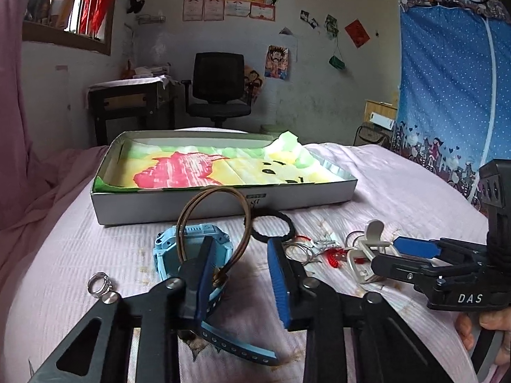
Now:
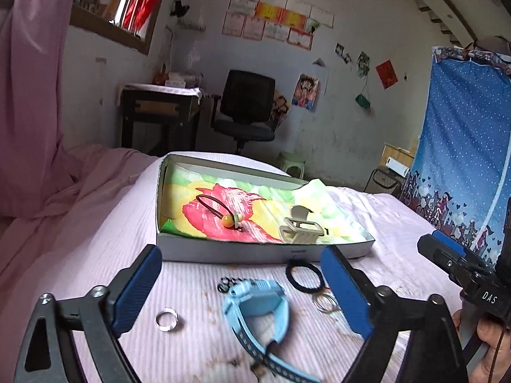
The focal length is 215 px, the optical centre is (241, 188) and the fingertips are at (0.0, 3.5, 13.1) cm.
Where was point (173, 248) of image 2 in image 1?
[109, 207]
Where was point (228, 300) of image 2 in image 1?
[154, 250]
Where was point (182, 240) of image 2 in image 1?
[115, 196]
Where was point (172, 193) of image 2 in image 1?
[127, 166]
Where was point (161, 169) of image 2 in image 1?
[114, 145]
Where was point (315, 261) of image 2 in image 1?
[284, 209]
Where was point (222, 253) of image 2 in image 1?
[162, 206]
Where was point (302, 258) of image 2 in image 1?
[266, 205]
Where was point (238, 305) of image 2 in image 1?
[162, 255]
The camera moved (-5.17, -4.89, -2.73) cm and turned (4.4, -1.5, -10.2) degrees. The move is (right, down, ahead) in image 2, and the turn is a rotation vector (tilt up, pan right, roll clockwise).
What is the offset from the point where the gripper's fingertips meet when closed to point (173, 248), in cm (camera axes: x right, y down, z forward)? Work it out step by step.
Match in image 1: (109, 207)
Lens distortion: too large to triangulate
Depth ≈ 19.9 cm
Right of the camera ≈ -6.7 cm
Down from the camera ≈ 6.0 cm
From the fingertips = (right, down, depth) - fingertips = (-6.7, 6.0, 19.9) - (0.0, 3.5, 13.1) = (-6.7, 2.5, 6.8) cm
Between the fingers? no
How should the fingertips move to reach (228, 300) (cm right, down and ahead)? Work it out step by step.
Match in image 1: (154, 250)
Lens distortion: too large to triangulate
Depth ≈ 15.6 cm
Right of the camera ≈ -1.1 cm
Down from the camera ≈ 9.1 cm
From the fingertips = (right, down, depth) - fingertips = (-1.1, 9.1, 15.6) - (0.0, 3.5, 13.1) = (-1.1, 5.6, 2.5) cm
Between the fingers? no
